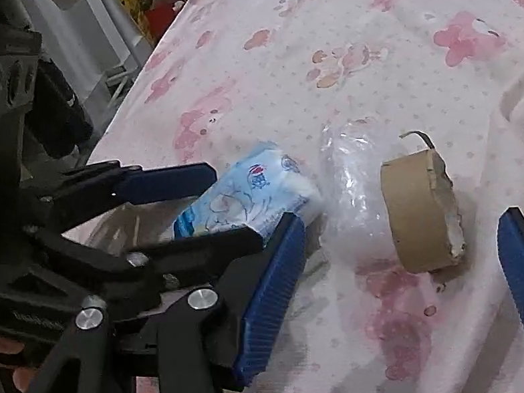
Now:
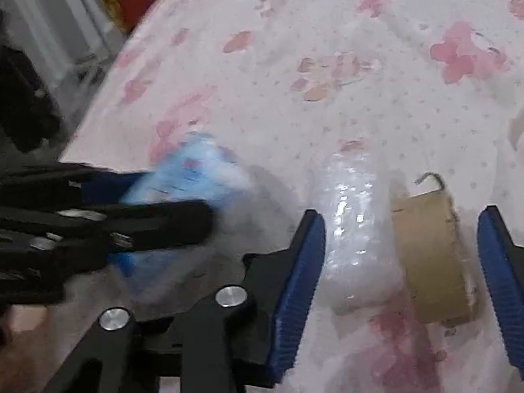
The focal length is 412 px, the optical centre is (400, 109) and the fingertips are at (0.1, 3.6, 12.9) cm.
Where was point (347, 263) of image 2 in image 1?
[348, 228]
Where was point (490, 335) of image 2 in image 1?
[474, 285]
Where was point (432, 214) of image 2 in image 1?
[417, 169]
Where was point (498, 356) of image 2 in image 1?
[481, 305]
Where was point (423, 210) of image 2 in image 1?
[408, 165]
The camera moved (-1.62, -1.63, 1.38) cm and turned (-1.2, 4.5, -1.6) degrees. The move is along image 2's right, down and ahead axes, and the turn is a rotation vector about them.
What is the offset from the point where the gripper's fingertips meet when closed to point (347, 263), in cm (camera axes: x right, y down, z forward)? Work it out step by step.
In image 1: (348, 228)
Lens distortion: too large to triangulate
Depth by eye ≈ 14.1 cm
Right of the camera ≈ -1.9 cm
Down from the camera ≈ 5.6 cm
Offset = (right, down, depth) - fingertips = (-1.9, 5.6, 14.1) - (0.1, 3.6, 12.9) = (-2.0, 2.0, 1.2) cm
Would the fingertips close on that exact spot? no
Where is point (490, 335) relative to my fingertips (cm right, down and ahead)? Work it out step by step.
In image 1: (474, 285)
Lens distortion: too large to triangulate
Depth by eye ≈ 12.8 cm
Right of the camera ≈ 3.2 cm
Down from the camera ≈ 8.0 cm
Offset = (right, down, depth) - fingertips = (3.2, 8.0, 12.8) - (0.1, 3.6, 12.9) = (3.1, 4.4, -0.1) cm
Would the fingertips close on that exact spot? no
